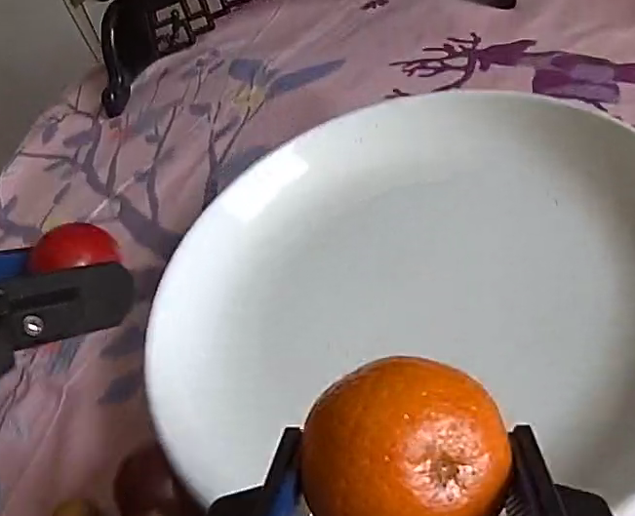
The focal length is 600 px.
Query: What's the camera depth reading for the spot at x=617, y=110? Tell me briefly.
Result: Close to 31.1 centimetres.
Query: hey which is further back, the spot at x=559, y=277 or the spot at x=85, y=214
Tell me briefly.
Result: The spot at x=85, y=214, I'd say.
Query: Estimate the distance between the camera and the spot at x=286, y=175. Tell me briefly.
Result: Somewhere near 32.8 centimetres.
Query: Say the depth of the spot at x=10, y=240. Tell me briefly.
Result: The depth is 45.5 centimetres.
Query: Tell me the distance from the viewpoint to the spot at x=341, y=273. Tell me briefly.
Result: Looks like 29.1 centimetres.
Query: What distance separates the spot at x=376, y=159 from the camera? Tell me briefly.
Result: 32.8 centimetres or so.
